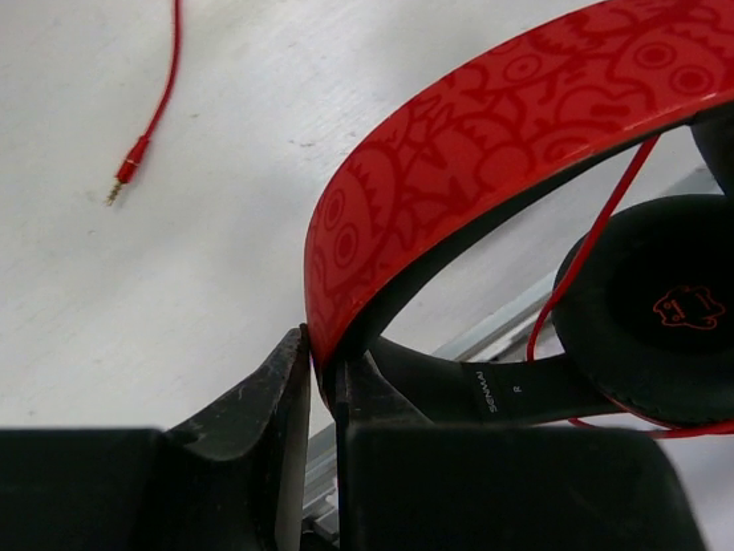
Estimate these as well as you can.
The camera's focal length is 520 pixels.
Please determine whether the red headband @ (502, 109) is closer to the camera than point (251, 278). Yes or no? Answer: Yes.
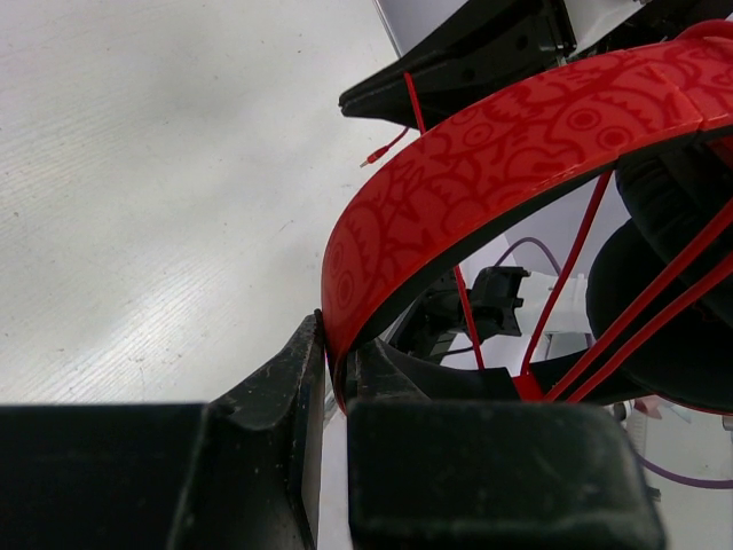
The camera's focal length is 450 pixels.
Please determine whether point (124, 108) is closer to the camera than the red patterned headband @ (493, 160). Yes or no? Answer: No.
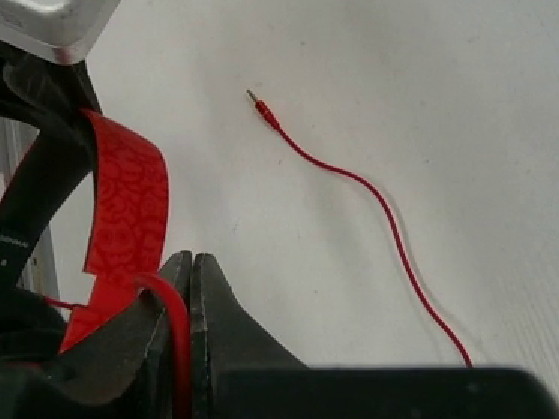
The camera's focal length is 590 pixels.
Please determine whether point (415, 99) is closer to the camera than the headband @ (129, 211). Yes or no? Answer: No.
